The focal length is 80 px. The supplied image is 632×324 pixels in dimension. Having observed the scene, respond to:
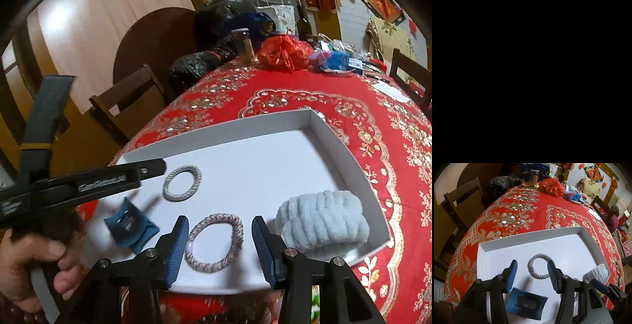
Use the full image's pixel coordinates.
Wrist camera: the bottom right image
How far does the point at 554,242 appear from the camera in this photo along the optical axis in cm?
21.5

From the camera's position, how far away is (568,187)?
2.005 feet

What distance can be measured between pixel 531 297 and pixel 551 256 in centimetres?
11.2

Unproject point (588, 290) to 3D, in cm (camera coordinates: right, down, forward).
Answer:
(5.6, 4.5, 4.8)

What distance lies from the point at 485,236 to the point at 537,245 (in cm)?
15.9

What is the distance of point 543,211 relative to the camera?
0.308 metres

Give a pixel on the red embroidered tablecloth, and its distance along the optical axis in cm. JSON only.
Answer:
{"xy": [520, 212], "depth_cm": 28.3}

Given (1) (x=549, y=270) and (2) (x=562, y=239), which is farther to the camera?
(2) (x=562, y=239)

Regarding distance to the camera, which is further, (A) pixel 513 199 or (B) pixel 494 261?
(A) pixel 513 199

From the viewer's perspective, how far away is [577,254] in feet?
0.661

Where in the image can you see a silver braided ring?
[540, 266]

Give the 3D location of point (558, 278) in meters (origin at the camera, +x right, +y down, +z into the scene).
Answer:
(0.030, 0.037, 0.074)

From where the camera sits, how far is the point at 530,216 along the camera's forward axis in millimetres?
275

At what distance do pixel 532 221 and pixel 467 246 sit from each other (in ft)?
0.765

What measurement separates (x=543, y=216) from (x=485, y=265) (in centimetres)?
25.8

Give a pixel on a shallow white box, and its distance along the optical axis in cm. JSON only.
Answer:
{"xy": [533, 234], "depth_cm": 19.0}

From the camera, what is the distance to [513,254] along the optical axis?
0.180 metres

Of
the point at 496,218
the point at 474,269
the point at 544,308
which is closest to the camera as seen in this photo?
the point at 544,308

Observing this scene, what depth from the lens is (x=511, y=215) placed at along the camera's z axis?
26.8cm

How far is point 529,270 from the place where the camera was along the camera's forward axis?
0.534 feet

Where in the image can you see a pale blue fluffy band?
[597,273]

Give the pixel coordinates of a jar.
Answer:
(533, 177)
